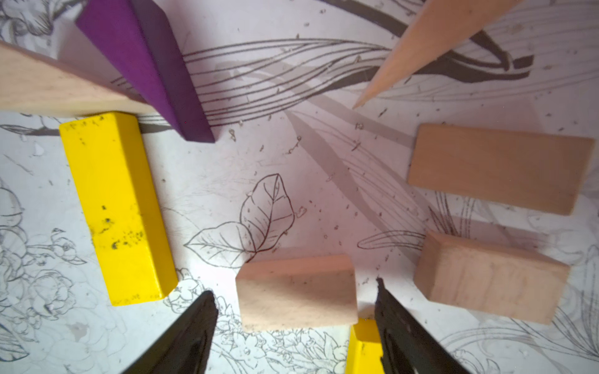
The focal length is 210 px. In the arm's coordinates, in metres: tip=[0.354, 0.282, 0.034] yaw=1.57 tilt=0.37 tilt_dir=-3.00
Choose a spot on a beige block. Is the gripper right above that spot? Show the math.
Beige block: pixel (292, 294)
Going straight down, the gripper lands at: (296, 290)
Gap right in the picture ~ -0.002 m
Gap up in the picture ~ -0.002 m
Picture right, in the arm's axes = (cos(yaw), sin(yaw)) = (cos(1.57), sin(1.57)) = (0.001, 1.000)
Picture up, in the arm's axes = (-sin(yaw), cos(yaw)) = (-1.000, 0.001)
Move = gap right * picture right + gap up * picture up = -0.002 * (0.001, 1.000) + (-0.002) * (-1.000, 0.001) = (0.002, -0.002) m
Target = tip + move = (0.354, 0.282) + (0.002, -0.002) = (0.356, 0.280) m
Distance to move = sqrt(0.002**2 + (-0.002)**2) = 0.003 m
Lined up (within 0.02 m)? 0.003 < 0.02, so yes
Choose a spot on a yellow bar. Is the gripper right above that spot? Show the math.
Yellow bar: pixel (103, 143)
Going straight down, the gripper lands at: (296, 290)
Gap right in the picture ~ -0.091 m
Gap up in the picture ~ 0.067 m
Picture right, in the arm's axes = (cos(yaw), sin(yaw)) = (cos(1.57), sin(1.57)) = (0.001, 1.000)
Picture up, in the arm's axes = (-sin(yaw), cos(yaw)) = (-1.000, 0.001)
Move = gap right * picture right + gap up * picture up = -0.091 * (0.001, 1.000) + 0.067 * (-1.000, 0.001) = (-0.067, -0.091) m
Target = tip + move = (0.354, 0.282) + (-0.067, -0.091) = (0.287, 0.191) m
Distance to move = sqrt((-0.067)**2 + (-0.091)**2) = 0.113 m
Lined up (within 0.02 m)? 0.113 >= 0.02, so no
